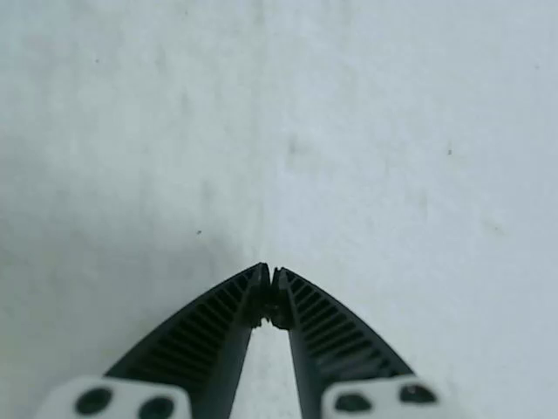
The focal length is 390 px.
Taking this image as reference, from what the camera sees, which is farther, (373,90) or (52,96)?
(373,90)

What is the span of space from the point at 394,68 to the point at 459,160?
0.058 meters

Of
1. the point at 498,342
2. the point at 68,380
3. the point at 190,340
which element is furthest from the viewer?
the point at 498,342

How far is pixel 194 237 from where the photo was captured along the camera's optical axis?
14.4 centimetres

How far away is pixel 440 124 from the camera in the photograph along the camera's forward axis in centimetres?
19.8

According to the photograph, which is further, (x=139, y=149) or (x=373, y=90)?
(x=373, y=90)

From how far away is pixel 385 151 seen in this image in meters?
0.183

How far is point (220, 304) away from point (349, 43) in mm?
130

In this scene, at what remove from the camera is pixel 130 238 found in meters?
0.136

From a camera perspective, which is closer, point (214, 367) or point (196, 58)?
point (214, 367)

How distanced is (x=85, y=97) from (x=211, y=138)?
0.043 metres

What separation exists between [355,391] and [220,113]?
11.0cm

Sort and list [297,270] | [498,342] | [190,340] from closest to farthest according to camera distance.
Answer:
[190,340]
[297,270]
[498,342]

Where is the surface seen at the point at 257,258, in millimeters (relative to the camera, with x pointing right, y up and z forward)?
(-12, -19, 154)

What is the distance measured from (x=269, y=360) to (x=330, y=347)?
71mm

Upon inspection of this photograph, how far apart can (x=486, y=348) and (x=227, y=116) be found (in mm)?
172

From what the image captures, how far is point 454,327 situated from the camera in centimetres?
19.4

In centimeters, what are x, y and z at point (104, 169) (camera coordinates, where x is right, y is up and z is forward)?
(-6.2, 1.3, 13.3)

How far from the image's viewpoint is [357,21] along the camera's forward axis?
0.179 metres

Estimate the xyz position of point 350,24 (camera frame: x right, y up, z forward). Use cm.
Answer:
(2.8, 8.3, 17.7)

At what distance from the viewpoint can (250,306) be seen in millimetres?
113

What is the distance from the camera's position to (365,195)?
17.7cm

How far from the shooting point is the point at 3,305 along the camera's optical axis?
12.1cm
